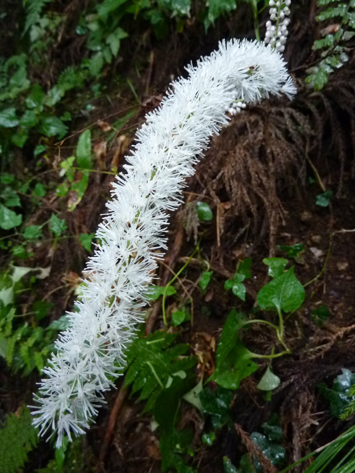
Weighing the glossy wet leaf @ x=232, y=354 against the white flower spike @ x=145, y=227 for camera distance, the nearer is the white flower spike.
Weighing point x=68, y=403 against point x=346, y=83 for camera distance, the nearer is point x=68, y=403.
Weighing point x=243, y=175 against point x=214, y=72 for camera distance, the nearer is point x=214, y=72.
The white flower spike @ x=145, y=227 and the glossy wet leaf @ x=232, y=354 sit about 10.5 cm from each other.
Point x=68, y=403 and point x=346, y=83 sit about 27.7 cm from each other.
Point x=214, y=72 and point x=243, y=175 sit about 9.6 cm from each other.
